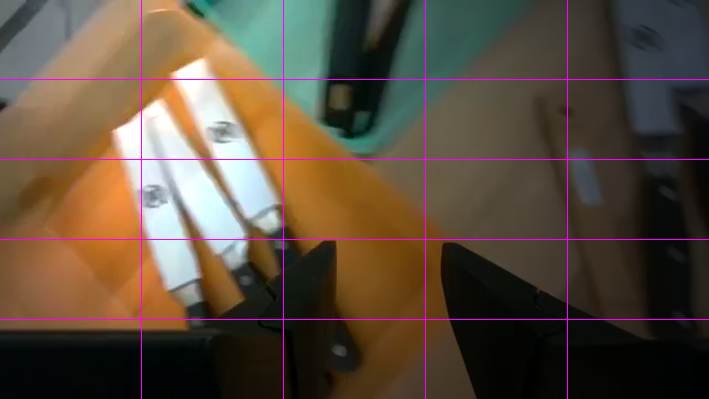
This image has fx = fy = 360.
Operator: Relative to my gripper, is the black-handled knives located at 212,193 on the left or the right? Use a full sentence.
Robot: To center on the black-handled knives located at 212,193, the arm must translate left.
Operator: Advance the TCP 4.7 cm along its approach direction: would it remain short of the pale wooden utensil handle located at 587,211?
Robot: Yes.
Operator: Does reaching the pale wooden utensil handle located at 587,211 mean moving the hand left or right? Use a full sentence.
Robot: To line up with the pale wooden utensil handle located at 587,211, the gripper must shift right.
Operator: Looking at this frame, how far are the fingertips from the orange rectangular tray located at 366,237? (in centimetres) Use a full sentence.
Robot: The orange rectangular tray located at 366,237 sits 13.0 cm from the gripper's fingertips.
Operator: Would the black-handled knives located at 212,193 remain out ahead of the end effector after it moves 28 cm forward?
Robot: No.
